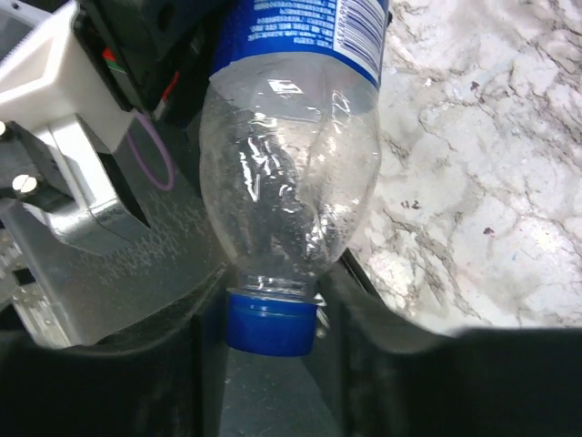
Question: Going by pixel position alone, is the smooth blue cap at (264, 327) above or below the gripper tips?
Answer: below

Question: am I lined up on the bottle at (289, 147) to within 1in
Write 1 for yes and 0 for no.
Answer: 0

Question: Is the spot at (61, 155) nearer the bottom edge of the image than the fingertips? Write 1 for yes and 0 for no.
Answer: 0

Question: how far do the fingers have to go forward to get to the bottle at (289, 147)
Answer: 0.008m

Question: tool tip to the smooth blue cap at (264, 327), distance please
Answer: 0.042m

